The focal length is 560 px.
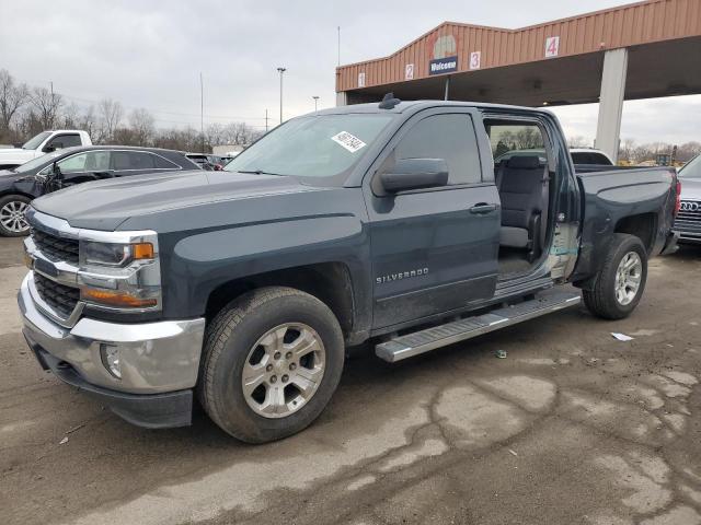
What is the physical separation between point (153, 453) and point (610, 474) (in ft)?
8.11

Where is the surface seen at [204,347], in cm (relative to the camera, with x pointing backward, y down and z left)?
(-287, 44, 75)

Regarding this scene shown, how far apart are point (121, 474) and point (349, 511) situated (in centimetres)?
122

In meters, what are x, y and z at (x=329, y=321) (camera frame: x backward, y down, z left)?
(-3.21, 0.34, 0.12)

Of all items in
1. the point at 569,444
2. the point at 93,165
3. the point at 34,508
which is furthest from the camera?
the point at 93,165

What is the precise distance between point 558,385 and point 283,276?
2.24 meters

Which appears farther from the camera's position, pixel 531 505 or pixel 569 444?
pixel 569 444

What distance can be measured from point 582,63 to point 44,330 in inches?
781

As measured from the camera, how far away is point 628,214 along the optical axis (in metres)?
5.48

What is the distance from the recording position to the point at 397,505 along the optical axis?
8.64 feet

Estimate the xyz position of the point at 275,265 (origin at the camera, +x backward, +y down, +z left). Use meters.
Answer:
(-2.98, 0.01, 0.40)

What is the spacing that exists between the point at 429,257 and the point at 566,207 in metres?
1.88

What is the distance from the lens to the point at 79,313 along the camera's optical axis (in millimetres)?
2758

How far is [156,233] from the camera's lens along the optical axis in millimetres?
2609

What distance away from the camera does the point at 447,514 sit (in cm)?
259

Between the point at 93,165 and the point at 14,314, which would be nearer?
the point at 14,314

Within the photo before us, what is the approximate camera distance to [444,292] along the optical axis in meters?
3.90

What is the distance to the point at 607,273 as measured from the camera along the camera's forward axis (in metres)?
5.34

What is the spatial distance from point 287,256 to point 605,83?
16.4m

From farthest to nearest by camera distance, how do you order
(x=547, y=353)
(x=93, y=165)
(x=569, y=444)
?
(x=93, y=165) > (x=547, y=353) > (x=569, y=444)

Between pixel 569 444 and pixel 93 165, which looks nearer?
pixel 569 444

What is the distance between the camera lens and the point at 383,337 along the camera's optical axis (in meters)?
3.79

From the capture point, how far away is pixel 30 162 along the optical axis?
35.7 feet
